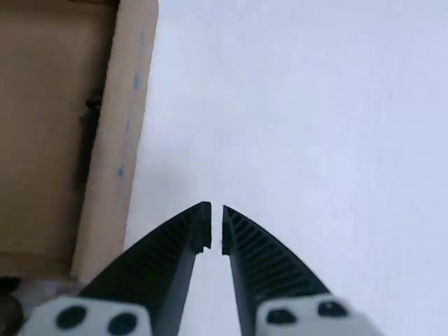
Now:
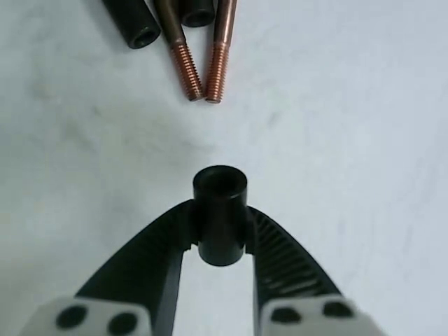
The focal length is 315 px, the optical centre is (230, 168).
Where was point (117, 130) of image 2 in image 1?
out of view
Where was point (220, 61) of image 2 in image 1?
out of view
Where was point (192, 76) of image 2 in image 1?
out of view
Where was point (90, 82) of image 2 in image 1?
out of view
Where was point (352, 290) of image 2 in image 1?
out of view
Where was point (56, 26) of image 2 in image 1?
out of view
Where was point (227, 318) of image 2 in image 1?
out of view
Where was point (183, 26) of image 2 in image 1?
out of view
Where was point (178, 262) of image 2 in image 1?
on the gripper
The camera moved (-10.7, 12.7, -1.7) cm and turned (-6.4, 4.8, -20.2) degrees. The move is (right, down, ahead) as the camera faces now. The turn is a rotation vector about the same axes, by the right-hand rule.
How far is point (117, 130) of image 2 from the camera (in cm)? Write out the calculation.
Match in image 1: out of view, so can't triangulate
Depth ≈ 15.9 cm
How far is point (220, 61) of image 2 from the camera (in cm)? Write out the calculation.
Match in image 1: out of view, so can't triangulate
Depth ≈ 16.1 cm
